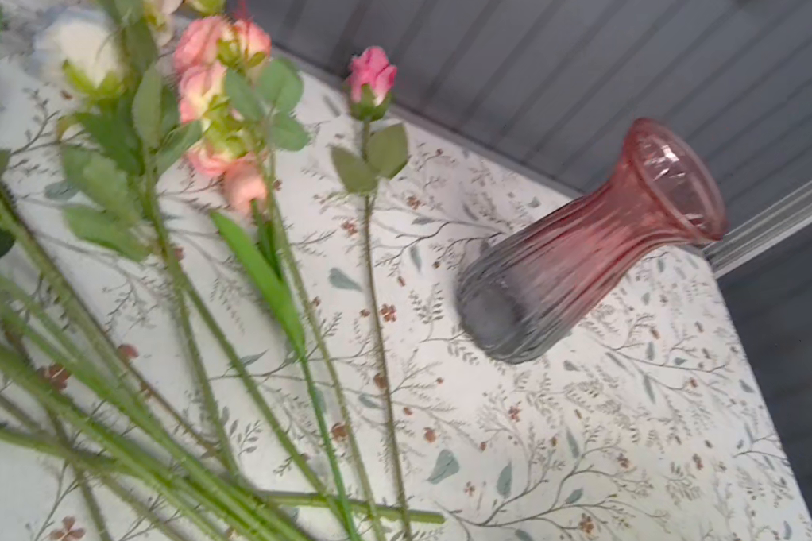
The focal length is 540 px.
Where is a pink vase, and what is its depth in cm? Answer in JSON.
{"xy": [550, 271], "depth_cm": 42.3}
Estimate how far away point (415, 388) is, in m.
0.433
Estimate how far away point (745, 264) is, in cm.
88.6
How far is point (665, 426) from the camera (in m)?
0.593
